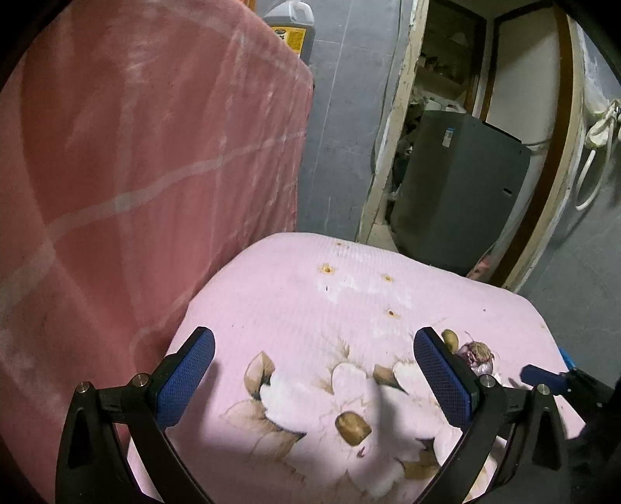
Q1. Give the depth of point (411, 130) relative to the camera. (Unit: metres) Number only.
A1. 1.258

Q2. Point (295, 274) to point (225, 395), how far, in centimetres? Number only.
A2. 12.4

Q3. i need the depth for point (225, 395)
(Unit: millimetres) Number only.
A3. 116

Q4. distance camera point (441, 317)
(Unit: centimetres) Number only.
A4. 21.5

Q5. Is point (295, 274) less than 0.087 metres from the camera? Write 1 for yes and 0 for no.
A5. 0

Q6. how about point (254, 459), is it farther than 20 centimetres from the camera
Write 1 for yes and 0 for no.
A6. 0

